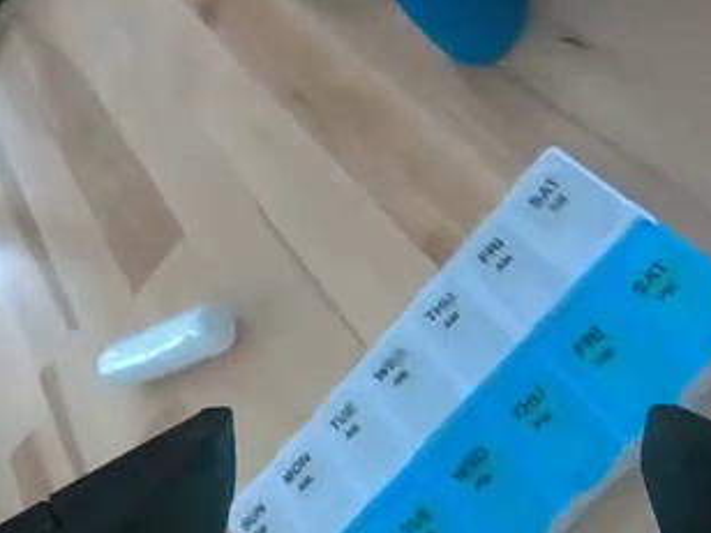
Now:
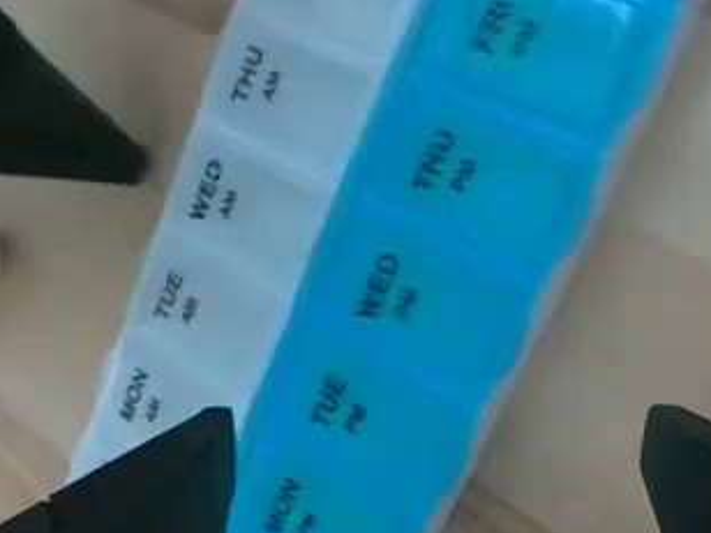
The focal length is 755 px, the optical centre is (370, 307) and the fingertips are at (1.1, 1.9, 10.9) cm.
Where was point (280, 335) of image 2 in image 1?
[401, 469]
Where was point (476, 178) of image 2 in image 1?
[549, 424]
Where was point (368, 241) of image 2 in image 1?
[473, 435]
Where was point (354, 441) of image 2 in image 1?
out of view
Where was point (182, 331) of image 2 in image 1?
[343, 441]
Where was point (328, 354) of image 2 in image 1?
[427, 493]
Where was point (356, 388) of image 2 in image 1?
[436, 520]
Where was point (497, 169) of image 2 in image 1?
[564, 423]
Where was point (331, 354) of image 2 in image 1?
[428, 494]
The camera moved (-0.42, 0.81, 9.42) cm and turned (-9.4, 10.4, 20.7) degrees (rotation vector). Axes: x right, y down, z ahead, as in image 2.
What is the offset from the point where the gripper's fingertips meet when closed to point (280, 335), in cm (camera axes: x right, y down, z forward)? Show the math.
Same point in image 1: (401, 469)
Lens distortion: small, but there's too little parallax to triangulate reliably
Depth by eye ≈ 16.4 cm
Right of the camera = (x - centre x) * depth / focal length = (280 - 370) * 16.4 / 755 = -2.0 cm
Down from the camera = (y - centre y) * depth / focal length = (335 - 307) * 16.4 / 755 = 0.6 cm
Offset = (right, down, depth) - fingertips = (-2.0, 0.6, 16.4) - (1.1, 1.9, 10.9) = (-3.1, -1.3, 5.5) cm
Is that point where the fingertips would close? no
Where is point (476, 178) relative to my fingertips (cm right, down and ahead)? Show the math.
Same point in image 1: (549, 424)
Lens distortion: small
With the camera's turn undone = (549, 424) rotated by (9.4, -10.4, -20.7) degrees = (417, 256)
Disparity in y = 256 - 178 = 78 px
Pixels from centre = 256 - 307 = -51 px
Depth = (focal length * move down - pixels from centre * move ahead) / disparity = (755 * 0.81 - (-51) * 9.42) / 78 = (611.55 - (-480.42)) / 78 = 1091.97 / 78 = 14.0 cm
Right of the camera = (x - centre x) * depth / focal length = (476 - 370) * 14.0 / 755 = 2.0 cm
Down from the camera = (y - centre y) * depth / focal length = (178 - 307) * 14.0 / 755 = -2.4 cm
Offset = (right, down, depth) - fingertips = (2.0, -2.4, 14.0) - (1.1, 1.9, 10.9) = (0.9, -4.3, 3.1) cm
Is that point where the fingertips would close? no
